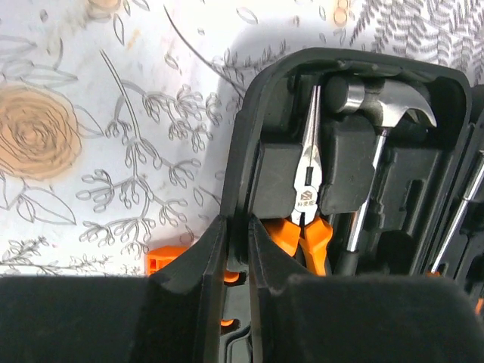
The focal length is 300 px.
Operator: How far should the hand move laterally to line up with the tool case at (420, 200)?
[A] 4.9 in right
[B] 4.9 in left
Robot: A
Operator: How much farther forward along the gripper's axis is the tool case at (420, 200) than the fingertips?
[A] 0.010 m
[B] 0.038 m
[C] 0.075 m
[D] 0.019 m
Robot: B
